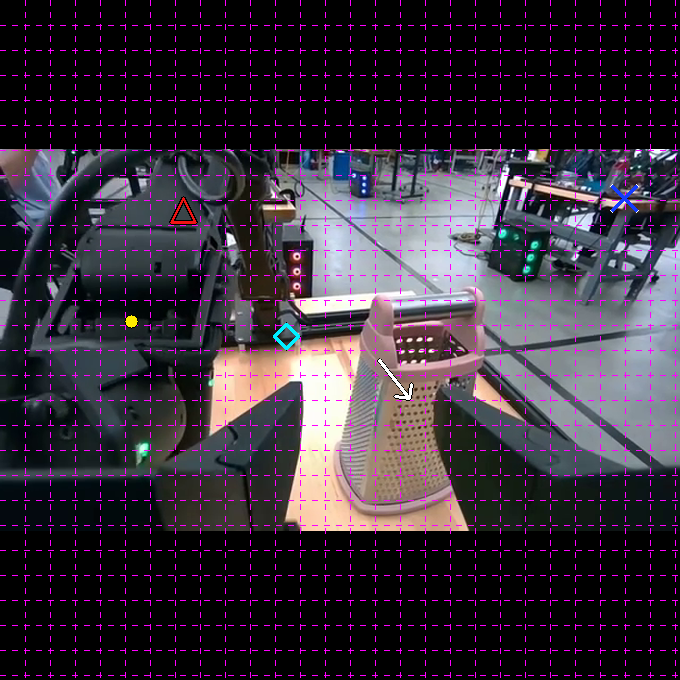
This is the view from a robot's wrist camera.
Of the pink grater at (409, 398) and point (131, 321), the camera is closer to point (131, 321).
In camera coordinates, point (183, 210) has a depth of 219mm.
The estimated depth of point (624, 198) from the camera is 2621mm.
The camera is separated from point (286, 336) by 675mm.
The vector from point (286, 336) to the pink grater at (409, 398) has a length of 391mm.
